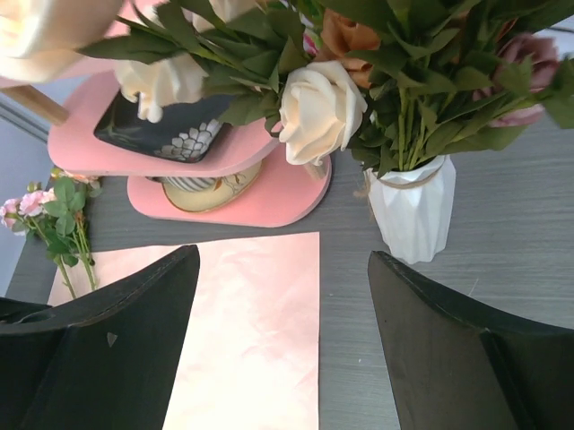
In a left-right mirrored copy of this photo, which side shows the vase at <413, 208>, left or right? left
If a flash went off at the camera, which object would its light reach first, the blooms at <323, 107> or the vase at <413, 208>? the blooms
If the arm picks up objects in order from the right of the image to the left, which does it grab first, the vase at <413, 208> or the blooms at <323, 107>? the vase
